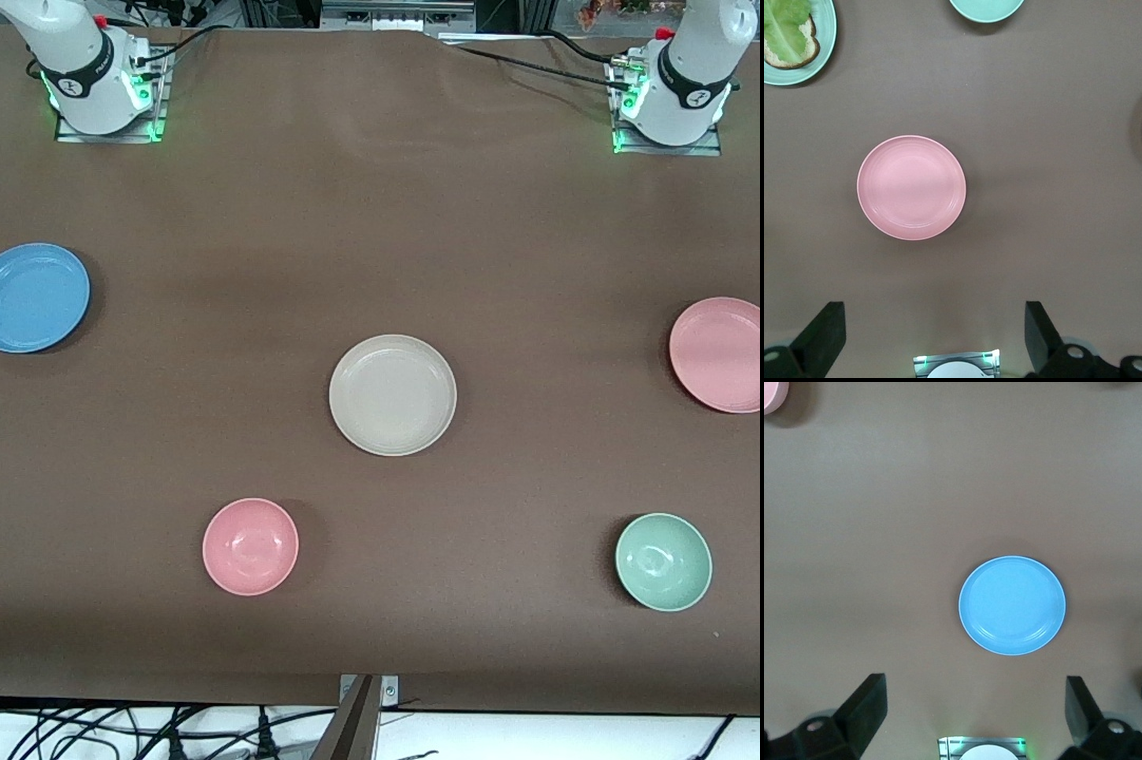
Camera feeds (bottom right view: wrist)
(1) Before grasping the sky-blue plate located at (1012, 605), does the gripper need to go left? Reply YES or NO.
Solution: NO.
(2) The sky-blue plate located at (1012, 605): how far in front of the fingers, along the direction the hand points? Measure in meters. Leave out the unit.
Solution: 0.414
